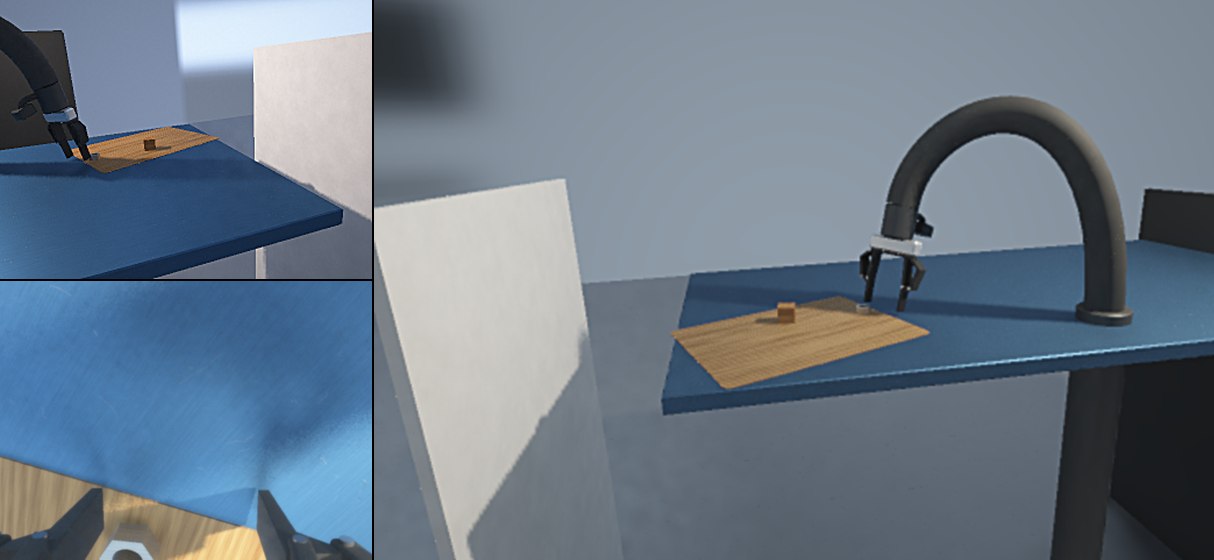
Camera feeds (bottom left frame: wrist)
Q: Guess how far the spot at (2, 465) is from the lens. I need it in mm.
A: It's about 173 mm away.
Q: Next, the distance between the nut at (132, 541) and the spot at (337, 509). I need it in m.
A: Estimated: 0.103 m.
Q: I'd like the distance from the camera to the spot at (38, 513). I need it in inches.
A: It's 7.2 in away.
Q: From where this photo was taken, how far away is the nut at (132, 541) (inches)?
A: 6.5 in or so.
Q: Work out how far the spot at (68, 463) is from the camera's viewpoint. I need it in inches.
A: 6.7 in from the camera.
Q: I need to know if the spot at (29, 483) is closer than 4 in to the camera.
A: Nope.
